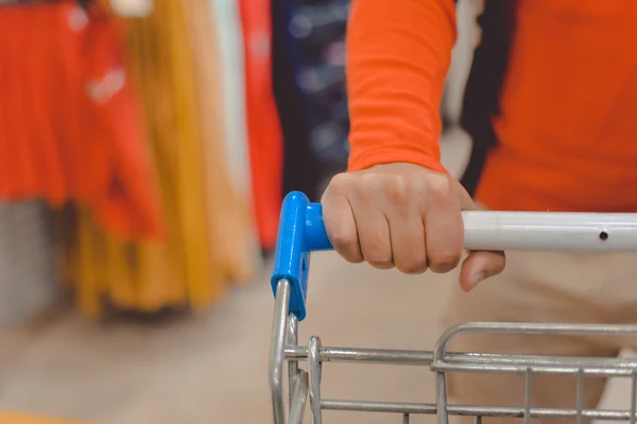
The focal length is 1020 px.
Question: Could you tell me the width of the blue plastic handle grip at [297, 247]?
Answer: I'd estimate 0.034 m.

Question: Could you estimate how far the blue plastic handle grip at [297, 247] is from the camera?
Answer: Roughly 0.635 m from the viewpoint.

